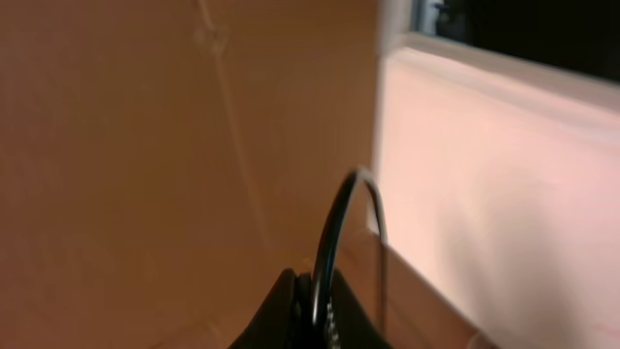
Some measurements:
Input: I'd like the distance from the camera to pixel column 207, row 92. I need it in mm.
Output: 330
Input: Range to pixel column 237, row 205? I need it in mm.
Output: 430
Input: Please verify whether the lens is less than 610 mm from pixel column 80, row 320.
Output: yes
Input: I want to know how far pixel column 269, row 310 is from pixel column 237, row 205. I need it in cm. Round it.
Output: 37
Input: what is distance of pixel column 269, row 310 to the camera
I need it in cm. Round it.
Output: 7
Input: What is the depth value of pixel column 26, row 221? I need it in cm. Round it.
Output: 30
